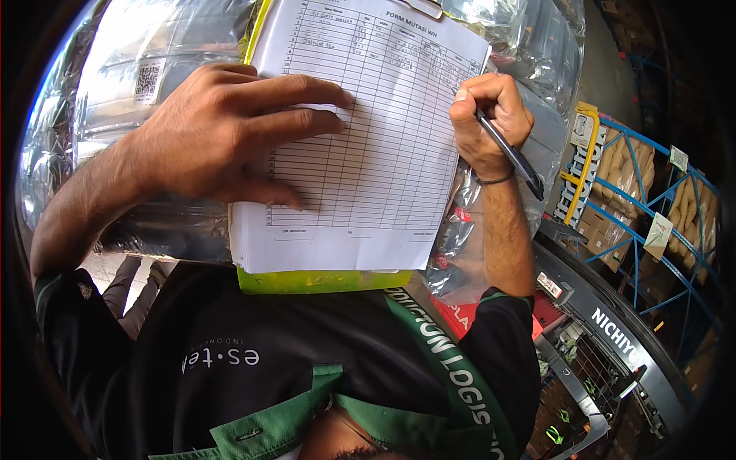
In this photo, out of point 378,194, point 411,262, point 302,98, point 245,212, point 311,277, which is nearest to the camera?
point 302,98

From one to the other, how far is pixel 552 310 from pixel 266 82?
6.654 feet

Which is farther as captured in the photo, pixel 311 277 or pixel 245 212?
pixel 311 277

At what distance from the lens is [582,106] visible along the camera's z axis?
2.07 metres

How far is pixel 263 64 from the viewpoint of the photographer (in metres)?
0.13

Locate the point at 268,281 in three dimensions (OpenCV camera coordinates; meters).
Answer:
(-0.119, 0.054, 0.242)

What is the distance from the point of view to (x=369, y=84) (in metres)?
0.17

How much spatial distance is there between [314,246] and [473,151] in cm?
18.5

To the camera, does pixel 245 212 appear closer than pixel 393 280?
Yes

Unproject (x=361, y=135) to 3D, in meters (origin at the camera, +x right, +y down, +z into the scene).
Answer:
(-0.012, -0.082, 0.187)

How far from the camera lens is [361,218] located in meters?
0.23

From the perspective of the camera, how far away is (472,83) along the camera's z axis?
0.576 ft

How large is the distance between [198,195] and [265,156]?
6.3 centimetres

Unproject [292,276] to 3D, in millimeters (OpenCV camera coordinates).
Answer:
(-94, 50, 254)

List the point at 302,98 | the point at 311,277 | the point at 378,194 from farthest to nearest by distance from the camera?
1. the point at 311,277
2. the point at 378,194
3. the point at 302,98

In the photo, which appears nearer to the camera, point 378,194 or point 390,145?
point 390,145

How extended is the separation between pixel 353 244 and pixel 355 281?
0.214 feet

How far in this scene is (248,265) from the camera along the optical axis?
20.5 centimetres

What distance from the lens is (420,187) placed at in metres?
0.24

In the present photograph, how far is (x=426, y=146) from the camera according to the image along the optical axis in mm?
217

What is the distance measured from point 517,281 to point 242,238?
1.184 ft

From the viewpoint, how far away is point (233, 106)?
0.311 feet

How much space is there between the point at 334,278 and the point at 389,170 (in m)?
0.14
